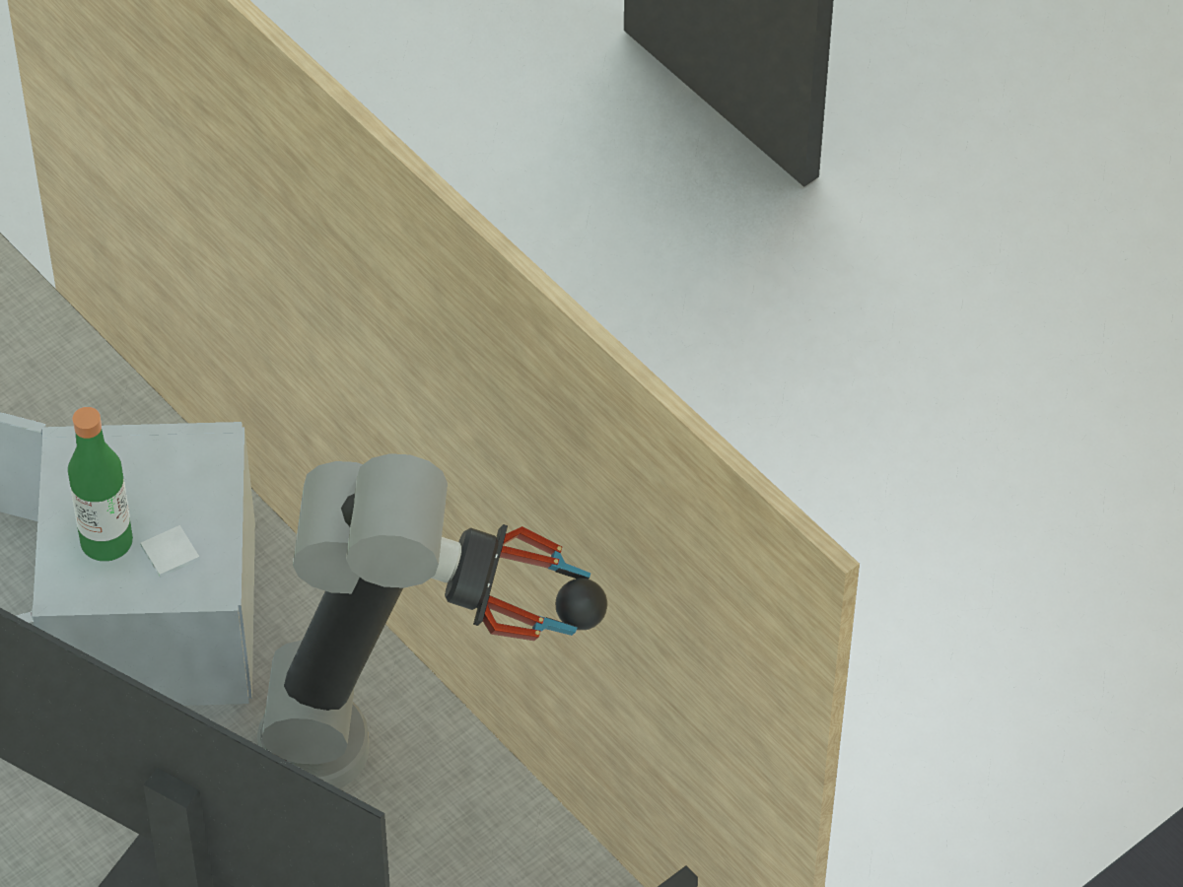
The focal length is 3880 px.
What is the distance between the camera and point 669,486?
13.837 ft

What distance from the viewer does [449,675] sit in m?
5.094

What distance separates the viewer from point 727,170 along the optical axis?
5.782 m

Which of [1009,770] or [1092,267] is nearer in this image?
[1009,770]

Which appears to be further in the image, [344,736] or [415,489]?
[344,736]

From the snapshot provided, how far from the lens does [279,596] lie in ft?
15.072

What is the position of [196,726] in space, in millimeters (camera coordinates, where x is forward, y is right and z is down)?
(4002, -407, 292)

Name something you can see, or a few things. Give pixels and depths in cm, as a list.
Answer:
- bottle (98,491): 428.0 cm
- tile (170,551): 438.9 cm

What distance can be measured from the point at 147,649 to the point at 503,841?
45.8 centimetres

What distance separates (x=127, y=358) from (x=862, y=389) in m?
1.042

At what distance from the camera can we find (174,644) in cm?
439.9

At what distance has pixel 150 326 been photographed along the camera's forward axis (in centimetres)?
528.4

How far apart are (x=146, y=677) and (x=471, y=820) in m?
0.409

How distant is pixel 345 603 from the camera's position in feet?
13.665

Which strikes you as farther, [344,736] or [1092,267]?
[1092,267]

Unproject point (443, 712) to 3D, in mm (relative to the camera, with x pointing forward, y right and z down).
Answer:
(4499, -172, 311)

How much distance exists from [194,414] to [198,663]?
953mm

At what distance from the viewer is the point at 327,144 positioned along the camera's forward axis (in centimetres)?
445.5
